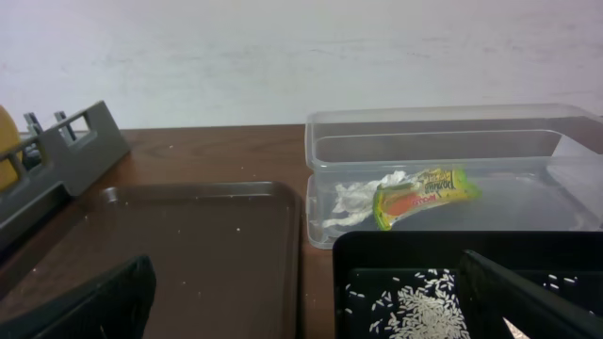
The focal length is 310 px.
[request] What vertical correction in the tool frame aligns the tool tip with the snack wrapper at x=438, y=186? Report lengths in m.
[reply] 0.076 m down
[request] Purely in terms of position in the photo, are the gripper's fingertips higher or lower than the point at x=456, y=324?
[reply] higher
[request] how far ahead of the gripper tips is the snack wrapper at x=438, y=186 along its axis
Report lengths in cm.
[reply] 20.5 cm
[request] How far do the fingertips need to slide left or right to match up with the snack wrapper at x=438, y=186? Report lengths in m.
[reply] 0.142 m right
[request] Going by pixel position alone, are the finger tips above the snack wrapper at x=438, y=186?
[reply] no
